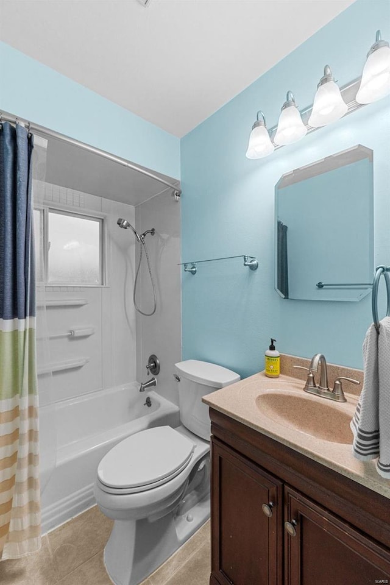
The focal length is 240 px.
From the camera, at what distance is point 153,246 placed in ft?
7.16

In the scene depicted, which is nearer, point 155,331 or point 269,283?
point 269,283

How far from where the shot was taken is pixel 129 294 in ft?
8.02

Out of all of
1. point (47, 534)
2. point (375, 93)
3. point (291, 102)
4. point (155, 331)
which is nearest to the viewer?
point (375, 93)

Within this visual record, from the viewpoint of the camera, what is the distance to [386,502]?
554 millimetres

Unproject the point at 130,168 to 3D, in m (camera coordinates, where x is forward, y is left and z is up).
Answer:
(1.53, 0.41, 0.78)

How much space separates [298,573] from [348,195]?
4.31 feet

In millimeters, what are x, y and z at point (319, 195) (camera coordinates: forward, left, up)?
(1109, -569, 446)

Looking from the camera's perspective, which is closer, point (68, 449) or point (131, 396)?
point (68, 449)

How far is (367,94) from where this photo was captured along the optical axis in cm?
88

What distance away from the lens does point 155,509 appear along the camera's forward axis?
1.07m

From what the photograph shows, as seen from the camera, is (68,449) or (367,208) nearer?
(367,208)

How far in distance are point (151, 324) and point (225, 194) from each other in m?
1.31

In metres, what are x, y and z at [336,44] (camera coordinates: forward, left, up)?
(1.03, -0.60, 1.05)

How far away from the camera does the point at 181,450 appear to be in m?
1.25

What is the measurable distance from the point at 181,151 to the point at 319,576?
7.39 feet

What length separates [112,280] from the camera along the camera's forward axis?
7.61 ft

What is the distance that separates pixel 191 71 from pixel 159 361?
78.4 inches

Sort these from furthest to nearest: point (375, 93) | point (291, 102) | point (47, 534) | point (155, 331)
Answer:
1. point (155, 331)
2. point (47, 534)
3. point (291, 102)
4. point (375, 93)

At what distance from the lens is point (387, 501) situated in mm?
554

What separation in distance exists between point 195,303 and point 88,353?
3.72 feet

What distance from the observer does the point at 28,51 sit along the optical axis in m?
1.19

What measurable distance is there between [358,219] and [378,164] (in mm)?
206
